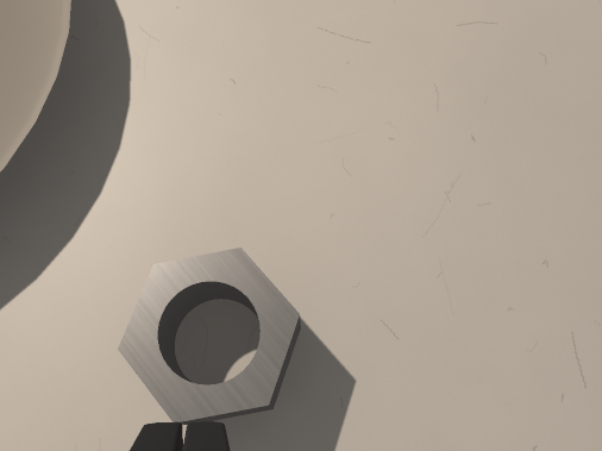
**Am I, at my fingertips, closer than 0.077 m to the nut? Return a boolean.**
true

**Am I, at my fingertips, closer than 0.04 m to pixel (5,394)? Return a boolean.**
false

**Am I, at my fingertips, closer than 0.2 m to pixel (546,319)? Return a boolean.**
true

